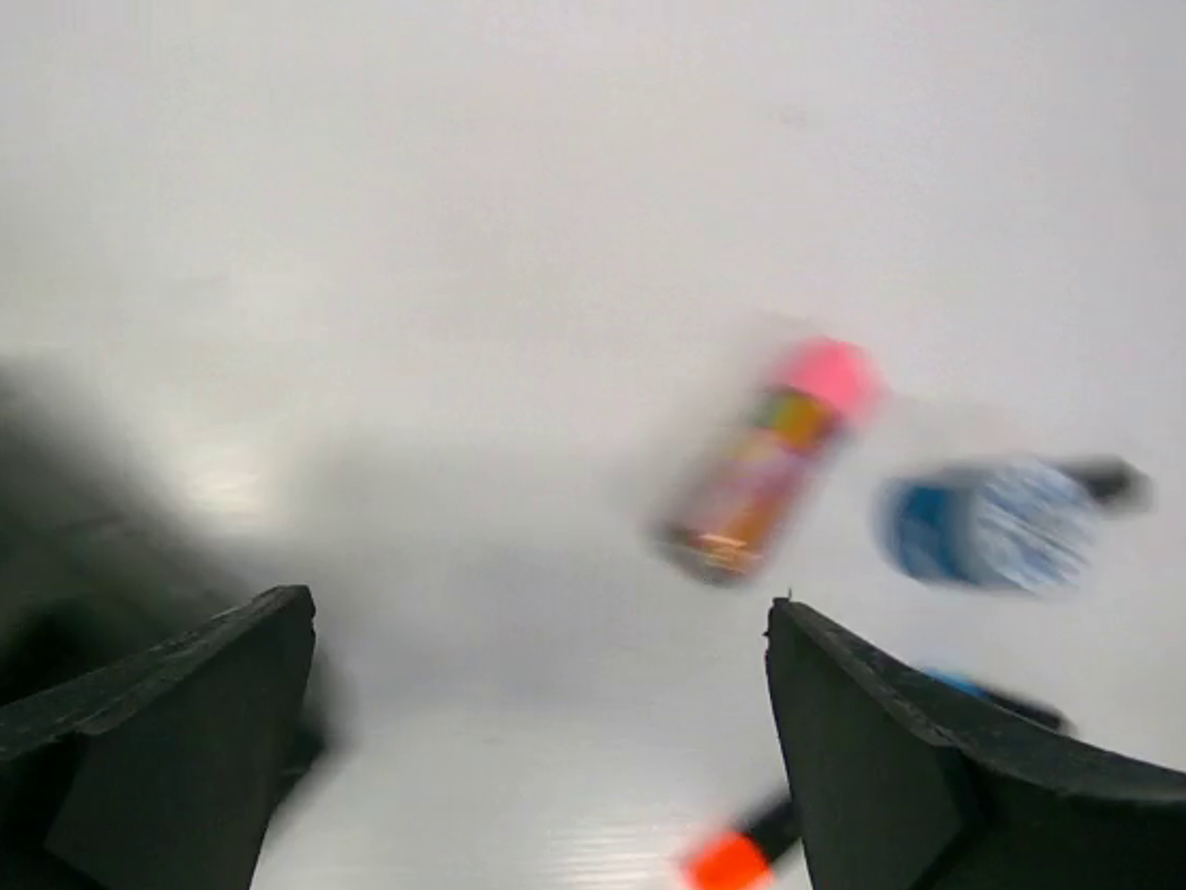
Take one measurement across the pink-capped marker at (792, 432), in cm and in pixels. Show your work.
Actual span ≈ 13.5 cm
Endpoints: (691, 571), (855, 347)
Span in pixels = √((855 − 691)² + (571 − 347)²) = 278 px
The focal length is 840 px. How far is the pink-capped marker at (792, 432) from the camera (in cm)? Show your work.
Distance from the camera = focal length × actual span / span in pixels = 840 × 13.5 / 278 = 40.8 cm
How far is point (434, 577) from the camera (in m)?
0.37
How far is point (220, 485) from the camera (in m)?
0.34
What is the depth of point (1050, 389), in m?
0.46
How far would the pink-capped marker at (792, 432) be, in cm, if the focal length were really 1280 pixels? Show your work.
Distance from the camera = focal length × actual span / span in pixels = 1280 × 13.5 / 278 = 62.2 cm
